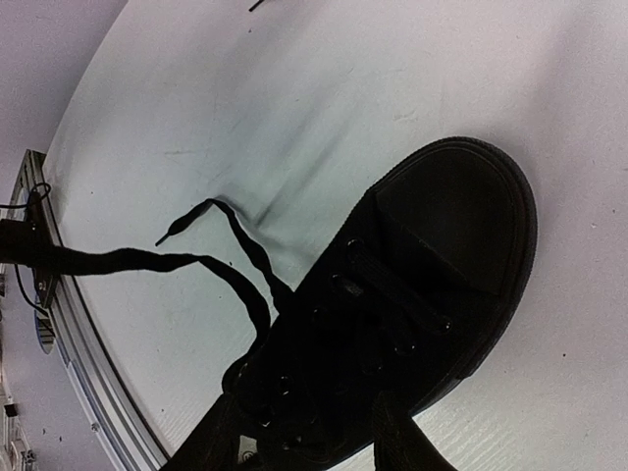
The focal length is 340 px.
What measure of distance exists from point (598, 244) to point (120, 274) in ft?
1.185

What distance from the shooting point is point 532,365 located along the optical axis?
5.16 inches

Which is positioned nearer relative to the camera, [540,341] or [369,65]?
[540,341]

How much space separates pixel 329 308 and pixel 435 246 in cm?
5.0

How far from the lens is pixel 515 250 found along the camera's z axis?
0.358ft

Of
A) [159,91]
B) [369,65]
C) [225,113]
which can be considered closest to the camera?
[369,65]

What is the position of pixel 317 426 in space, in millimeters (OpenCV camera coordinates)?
(5, 81, 129)

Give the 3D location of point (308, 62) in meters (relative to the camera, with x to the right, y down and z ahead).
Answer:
(0.001, -0.118, 0.210)

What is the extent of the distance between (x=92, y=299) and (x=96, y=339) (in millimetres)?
43

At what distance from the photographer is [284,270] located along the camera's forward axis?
0.663 feet

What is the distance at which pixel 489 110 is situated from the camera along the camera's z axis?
0.501 feet

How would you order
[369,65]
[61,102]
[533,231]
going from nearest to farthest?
[533,231]
[369,65]
[61,102]

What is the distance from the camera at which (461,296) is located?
0.379ft

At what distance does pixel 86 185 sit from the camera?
0.347 m

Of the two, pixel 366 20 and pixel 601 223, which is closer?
pixel 601 223

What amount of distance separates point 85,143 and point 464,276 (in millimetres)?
450

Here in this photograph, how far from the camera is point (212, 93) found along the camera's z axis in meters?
0.252

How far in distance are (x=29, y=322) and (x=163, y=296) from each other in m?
0.375

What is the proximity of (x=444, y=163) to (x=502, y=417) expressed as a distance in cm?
12.8

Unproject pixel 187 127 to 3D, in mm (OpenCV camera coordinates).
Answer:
(-99, -91, 261)

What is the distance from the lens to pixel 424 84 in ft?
0.561

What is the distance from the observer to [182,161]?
259 millimetres

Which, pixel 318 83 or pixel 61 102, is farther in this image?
pixel 61 102
